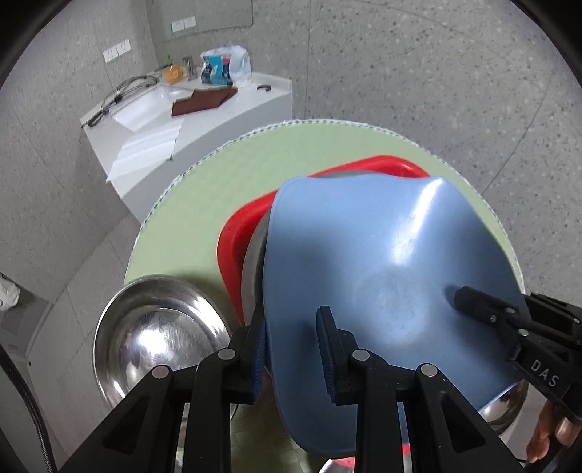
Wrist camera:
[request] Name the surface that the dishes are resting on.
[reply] A round green table
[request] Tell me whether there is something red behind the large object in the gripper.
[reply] Yes, there is
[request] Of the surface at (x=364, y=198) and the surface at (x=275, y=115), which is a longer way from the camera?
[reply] surface at (x=275, y=115)
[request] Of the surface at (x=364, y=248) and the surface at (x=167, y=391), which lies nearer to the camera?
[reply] surface at (x=167, y=391)
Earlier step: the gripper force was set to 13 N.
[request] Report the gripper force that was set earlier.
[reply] 13 N
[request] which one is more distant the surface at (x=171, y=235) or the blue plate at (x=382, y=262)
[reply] surface at (x=171, y=235)
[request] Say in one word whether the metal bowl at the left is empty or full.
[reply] Empty
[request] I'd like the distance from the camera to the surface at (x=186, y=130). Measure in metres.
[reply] 0.563
